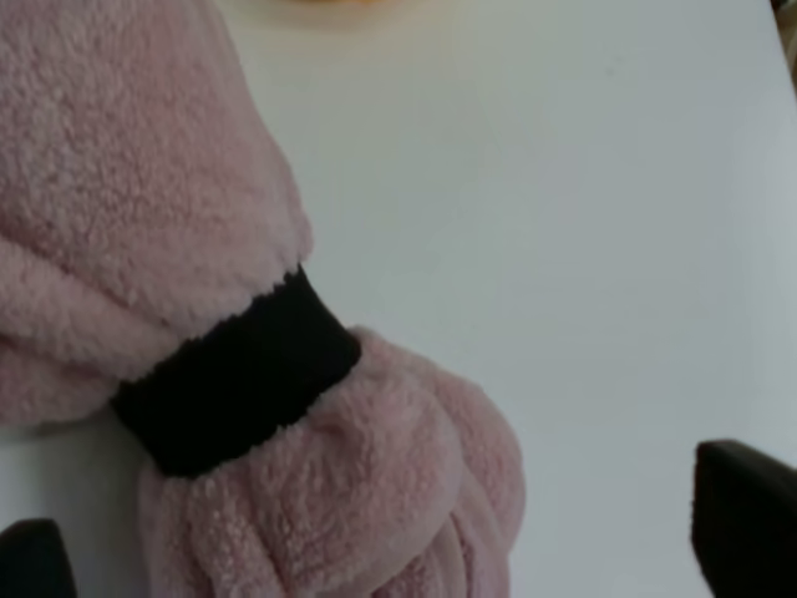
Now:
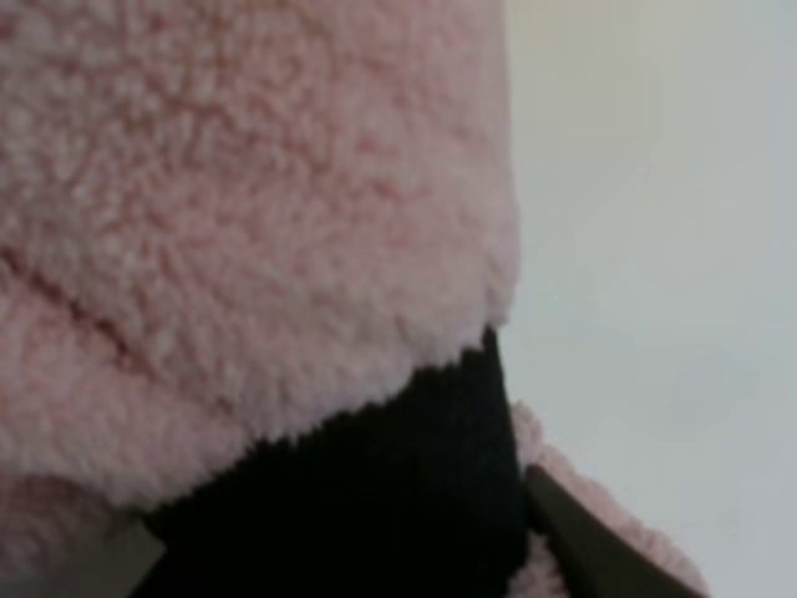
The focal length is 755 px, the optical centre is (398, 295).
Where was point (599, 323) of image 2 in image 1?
[445, 267]
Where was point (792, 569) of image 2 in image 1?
[628, 436]
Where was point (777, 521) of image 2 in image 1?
[609, 401]
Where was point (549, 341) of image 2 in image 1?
[409, 283]
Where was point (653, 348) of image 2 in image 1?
[490, 282]
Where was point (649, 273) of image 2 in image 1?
[480, 230]
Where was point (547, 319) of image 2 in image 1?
[405, 268]
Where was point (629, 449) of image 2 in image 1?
[480, 353]
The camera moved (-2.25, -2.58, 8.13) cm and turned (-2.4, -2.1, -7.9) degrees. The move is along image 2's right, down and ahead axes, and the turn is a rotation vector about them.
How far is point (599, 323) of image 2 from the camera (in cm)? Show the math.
Match in image 1: (445, 267)
Lens distortion: small
Without the rotation = (445, 267) rotated by (2.4, 2.1, 7.9) degrees = (479, 244)
Parallax in x = 479 − 599 = -120 px
Pixels from centre = 479 − 398 = 81 px
Depth = (focal length × move right − pixels from centre × move ahead) / parallax = (755 × (-2.25) − 81 × 8.13) / (-120) = (-1698.75 − 658.53) / (-120) = -2357.28 / (-120) = 19.6 cm
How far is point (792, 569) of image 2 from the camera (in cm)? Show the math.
Match in image 1: (628, 436)
Lens distortion: small
Without the rotation = (628, 436) rotated by (2.4, 2.1, 7.9) degrees = (637, 437)
Parallax in x = 637 − 792 = -155 px
Pixels from centre = 637 − 398 = 239 px
Depth = (focal length × move right − pixels from centre × move ahead) / parallax = (755 × (-2.25) − 239 × 8.13) / (-155) = (-1698.75 − 1943.07) / (-155) = -3641.82 / (-155) = 23.5 cm
